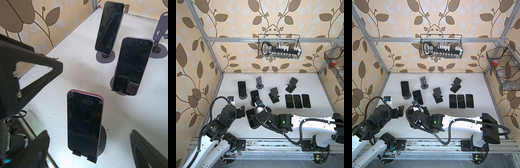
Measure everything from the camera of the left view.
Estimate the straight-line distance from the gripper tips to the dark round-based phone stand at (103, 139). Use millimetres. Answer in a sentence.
The dark round-based phone stand at (103, 139) is located 206 millimetres from the end effector's fingertips.

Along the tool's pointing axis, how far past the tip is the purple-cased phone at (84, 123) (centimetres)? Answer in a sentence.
Along the tool axis, the purple-cased phone at (84, 123) sits beyond the tool tip by 7.1 centimetres.

